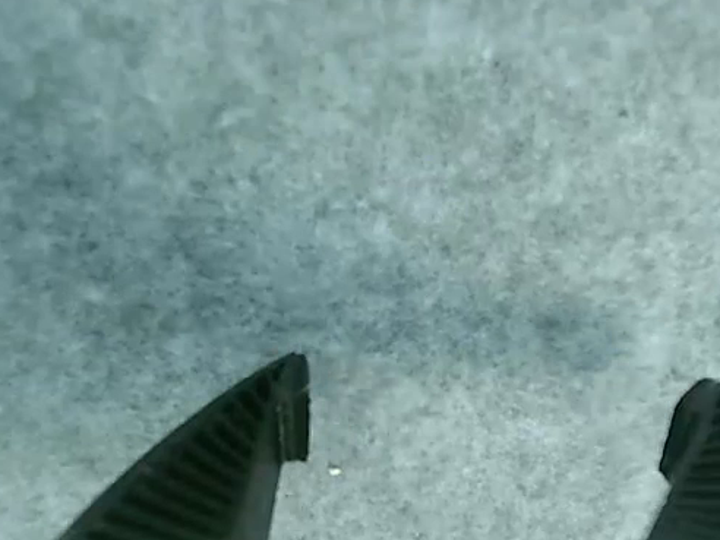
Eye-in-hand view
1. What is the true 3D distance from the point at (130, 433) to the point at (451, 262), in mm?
roughly 70 mm
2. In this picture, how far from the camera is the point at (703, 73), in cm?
Depth: 11 cm.
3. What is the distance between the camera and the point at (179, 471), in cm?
Maybe 9 cm.
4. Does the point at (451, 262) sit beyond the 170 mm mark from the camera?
no
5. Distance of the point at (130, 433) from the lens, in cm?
Depth: 13 cm.
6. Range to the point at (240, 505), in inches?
Approximately 4 in.
